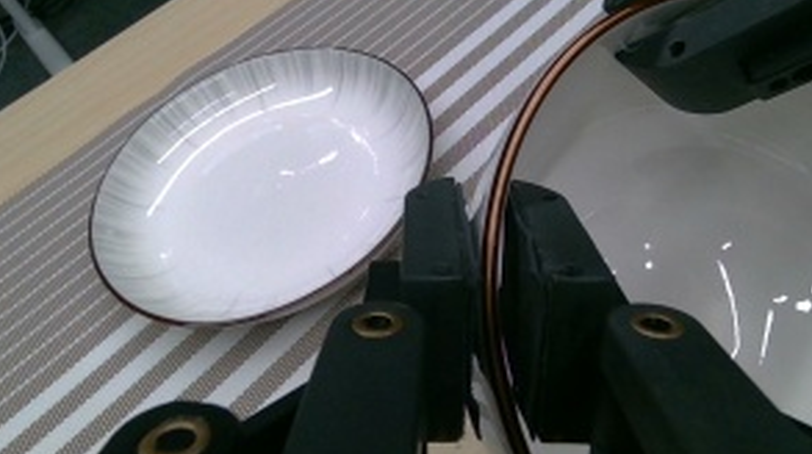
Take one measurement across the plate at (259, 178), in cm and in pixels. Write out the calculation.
Physical size ≈ 17.6 cm
Opposite edges: (99, 269), (424, 107)
Apparent size = √((424 − 99)² + (269 − 107)²) = 363 px
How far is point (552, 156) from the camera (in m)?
0.12
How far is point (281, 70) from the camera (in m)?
0.36
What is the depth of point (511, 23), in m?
0.39
